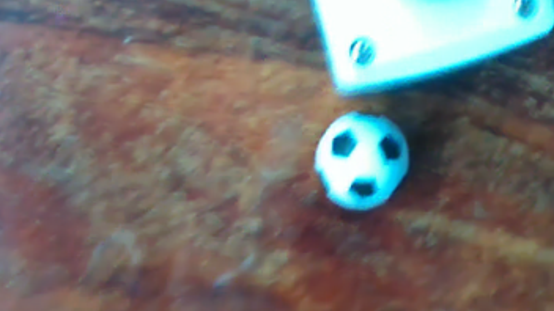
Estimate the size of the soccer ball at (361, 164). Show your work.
Real span ≈ 3.6 cm
Endpoints: (361, 113), (361, 209)
Apparent span = 209 - 113 = 96 px
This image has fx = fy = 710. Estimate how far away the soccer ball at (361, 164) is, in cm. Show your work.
Depth = focal length × real span / apparent span = 710 × 3.6 / 96 = 26.6 cm
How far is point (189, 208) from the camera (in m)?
0.29
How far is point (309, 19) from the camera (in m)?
0.28
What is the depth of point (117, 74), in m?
0.28
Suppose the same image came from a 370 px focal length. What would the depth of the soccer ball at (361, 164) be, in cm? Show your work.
Depth = focal length × real span / apparent span = 370 × 3.6 / 96 = 13.9 cm
